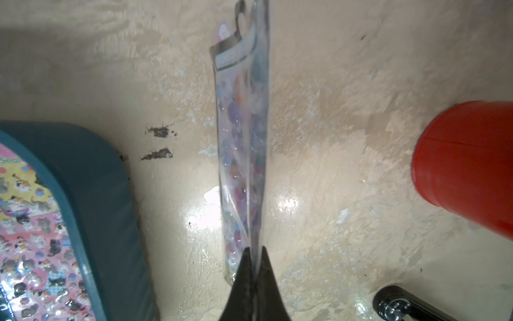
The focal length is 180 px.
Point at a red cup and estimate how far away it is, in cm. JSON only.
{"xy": [462, 163], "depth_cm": 12.5}
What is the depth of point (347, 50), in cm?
14.1
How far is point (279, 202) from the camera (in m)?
0.164
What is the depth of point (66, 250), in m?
0.156
